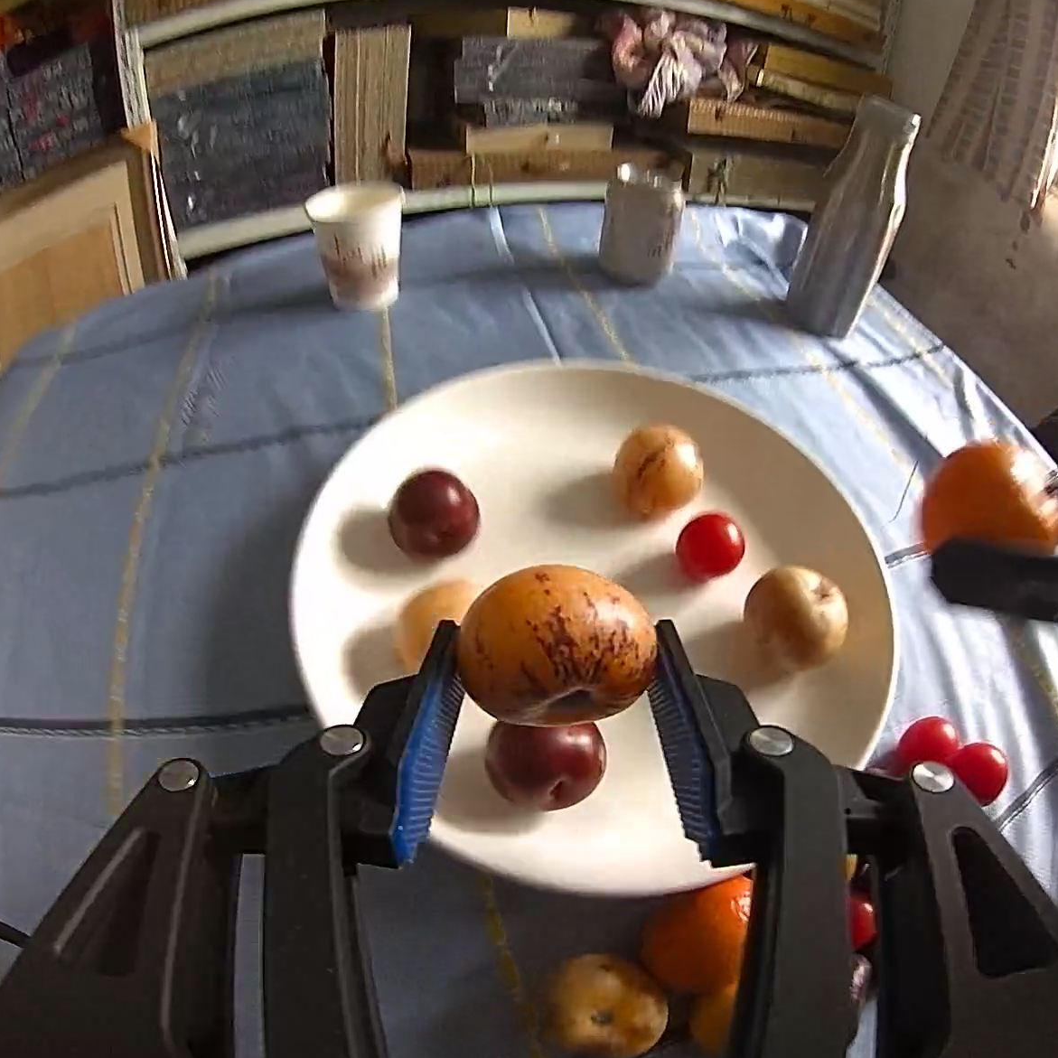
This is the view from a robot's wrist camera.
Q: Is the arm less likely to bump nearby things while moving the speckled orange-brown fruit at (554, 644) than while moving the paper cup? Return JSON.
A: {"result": "yes"}
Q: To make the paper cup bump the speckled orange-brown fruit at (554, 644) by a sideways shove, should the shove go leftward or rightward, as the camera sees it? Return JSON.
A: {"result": "rightward"}
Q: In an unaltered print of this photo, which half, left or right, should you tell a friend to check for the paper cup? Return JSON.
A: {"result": "left"}
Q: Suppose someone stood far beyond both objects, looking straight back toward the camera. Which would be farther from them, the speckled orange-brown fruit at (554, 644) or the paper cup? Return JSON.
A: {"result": "the speckled orange-brown fruit"}
